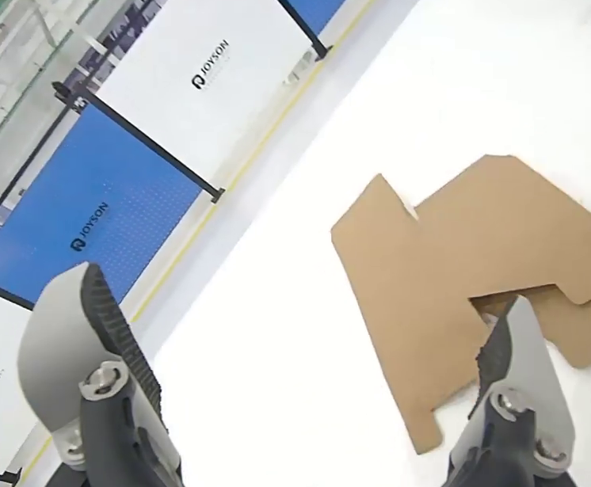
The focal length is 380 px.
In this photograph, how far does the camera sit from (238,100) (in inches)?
114.98

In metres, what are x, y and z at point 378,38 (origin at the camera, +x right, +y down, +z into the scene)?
(0.538, -1.329, 2.548)

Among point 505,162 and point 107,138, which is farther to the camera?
point 107,138

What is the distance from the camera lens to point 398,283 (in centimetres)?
28.9

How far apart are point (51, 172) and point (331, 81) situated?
1934 mm

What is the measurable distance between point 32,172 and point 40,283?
2.453 feet

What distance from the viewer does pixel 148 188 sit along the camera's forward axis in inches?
108.33

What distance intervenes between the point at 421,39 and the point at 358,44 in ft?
8.225

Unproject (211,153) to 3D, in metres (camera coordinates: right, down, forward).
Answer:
(-0.622, -0.670, 2.915)

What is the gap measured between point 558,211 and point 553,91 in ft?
0.436

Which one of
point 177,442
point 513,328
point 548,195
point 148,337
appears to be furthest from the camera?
point 148,337

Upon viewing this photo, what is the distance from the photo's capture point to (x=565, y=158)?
25.5 centimetres

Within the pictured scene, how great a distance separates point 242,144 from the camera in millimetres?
3017

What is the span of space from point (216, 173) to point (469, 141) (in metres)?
2.768

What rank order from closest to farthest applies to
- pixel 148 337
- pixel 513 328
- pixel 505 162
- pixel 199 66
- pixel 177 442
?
pixel 513 328, pixel 505 162, pixel 177 442, pixel 148 337, pixel 199 66

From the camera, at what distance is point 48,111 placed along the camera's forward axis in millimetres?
4615

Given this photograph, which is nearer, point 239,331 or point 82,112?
point 239,331

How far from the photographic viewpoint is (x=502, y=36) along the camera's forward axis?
1.279ft

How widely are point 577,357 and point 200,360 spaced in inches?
15.10

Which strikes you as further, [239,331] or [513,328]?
[239,331]

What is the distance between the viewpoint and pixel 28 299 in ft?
8.459

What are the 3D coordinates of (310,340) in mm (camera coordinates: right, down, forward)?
(14, 86, 329)

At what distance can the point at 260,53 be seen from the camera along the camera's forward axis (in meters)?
2.926
